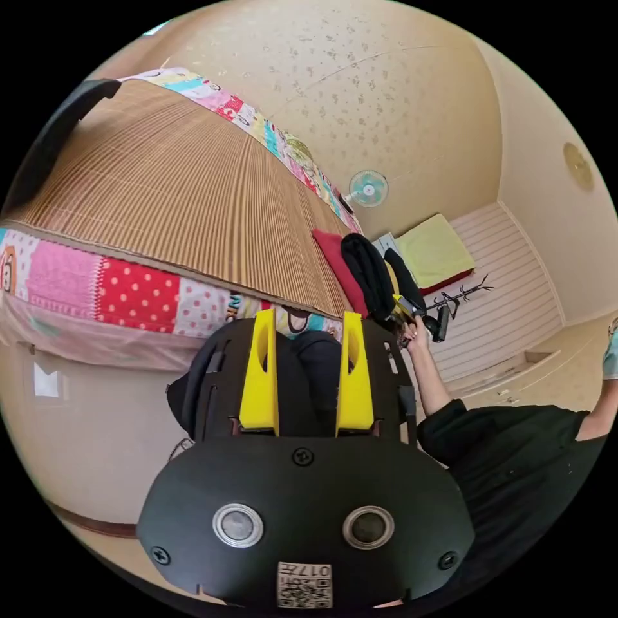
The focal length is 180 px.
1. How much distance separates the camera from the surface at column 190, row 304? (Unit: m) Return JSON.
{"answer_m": 0.235}
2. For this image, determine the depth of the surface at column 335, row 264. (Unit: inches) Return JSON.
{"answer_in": 24.9}
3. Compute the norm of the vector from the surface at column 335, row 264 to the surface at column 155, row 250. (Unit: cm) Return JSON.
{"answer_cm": 54.7}
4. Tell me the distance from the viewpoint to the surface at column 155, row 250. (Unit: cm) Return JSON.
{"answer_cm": 17.9}
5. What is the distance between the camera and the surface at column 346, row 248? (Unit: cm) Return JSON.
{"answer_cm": 64.0}
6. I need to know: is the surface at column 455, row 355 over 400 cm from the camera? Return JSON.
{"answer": false}
